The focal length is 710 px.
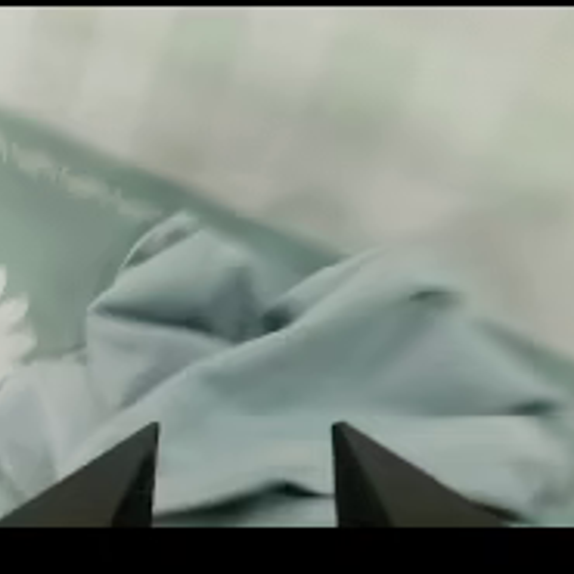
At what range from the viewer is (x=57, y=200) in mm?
374

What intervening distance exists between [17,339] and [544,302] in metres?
0.277

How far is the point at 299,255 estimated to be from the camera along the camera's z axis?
12.69 inches

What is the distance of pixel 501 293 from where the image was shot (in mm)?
289

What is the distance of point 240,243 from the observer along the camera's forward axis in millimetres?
332

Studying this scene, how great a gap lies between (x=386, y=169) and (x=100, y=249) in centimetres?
15.5

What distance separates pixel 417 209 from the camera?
29.5 cm

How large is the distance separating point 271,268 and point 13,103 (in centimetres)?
17.4

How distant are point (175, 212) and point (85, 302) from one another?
7.4 cm

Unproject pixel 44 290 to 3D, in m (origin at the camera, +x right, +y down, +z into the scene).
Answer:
(-0.133, 0.002, 0.383)

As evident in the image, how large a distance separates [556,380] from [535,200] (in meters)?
0.071

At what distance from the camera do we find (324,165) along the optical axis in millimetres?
311

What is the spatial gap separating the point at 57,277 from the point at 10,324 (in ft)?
0.147

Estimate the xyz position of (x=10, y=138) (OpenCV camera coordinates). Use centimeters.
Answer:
(-15.1, -8.2, 38.2)

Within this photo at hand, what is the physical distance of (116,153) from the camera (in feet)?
1.165

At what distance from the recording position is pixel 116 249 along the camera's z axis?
361 millimetres

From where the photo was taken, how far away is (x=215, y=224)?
0.337 m

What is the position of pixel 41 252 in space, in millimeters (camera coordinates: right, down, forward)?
(-134, -19, 381)
